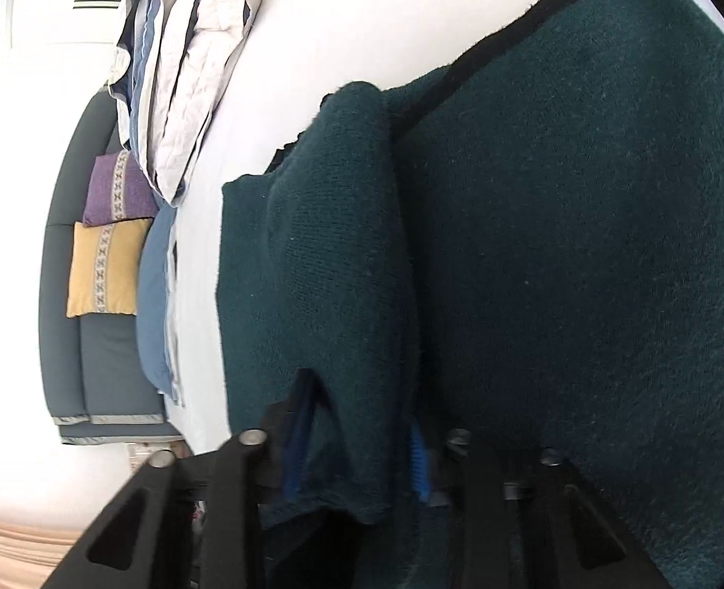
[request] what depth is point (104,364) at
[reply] 1.07 metres
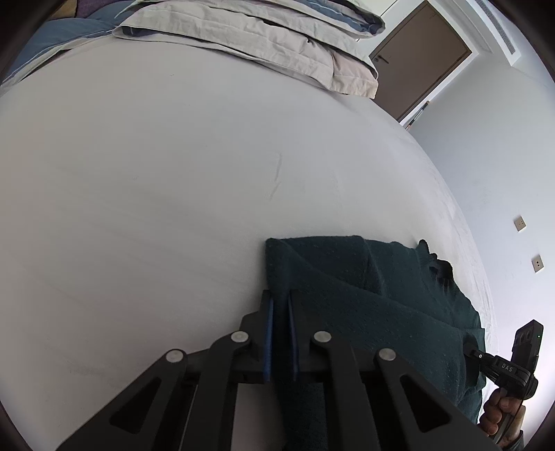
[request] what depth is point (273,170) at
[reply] 0.19 metres
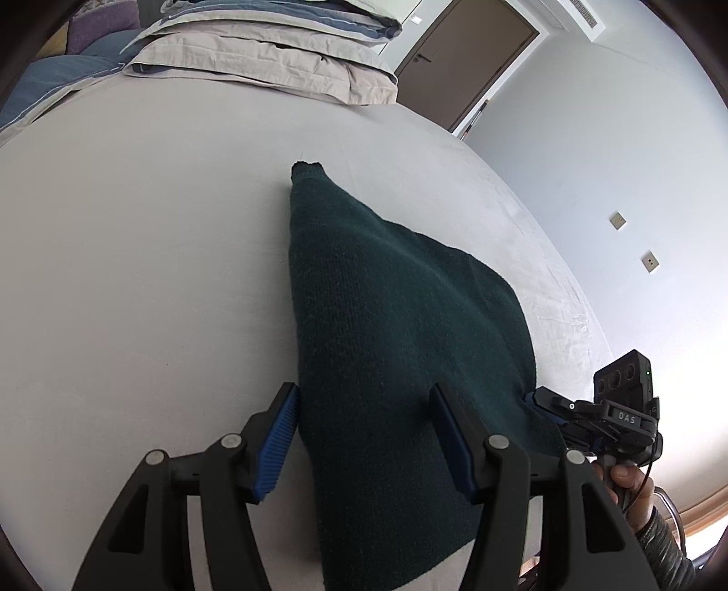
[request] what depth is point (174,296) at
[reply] 0.15 metres
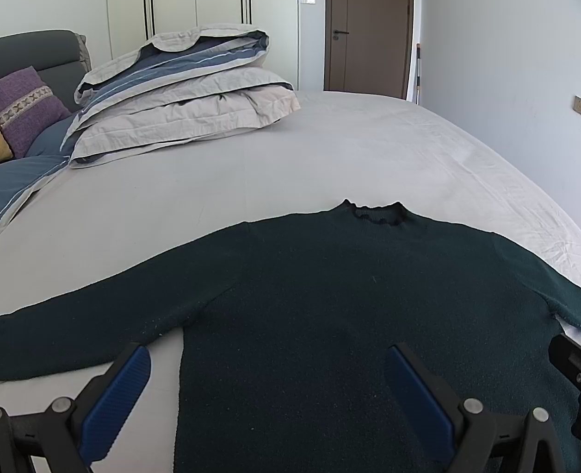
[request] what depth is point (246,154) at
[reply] 0.64 metres
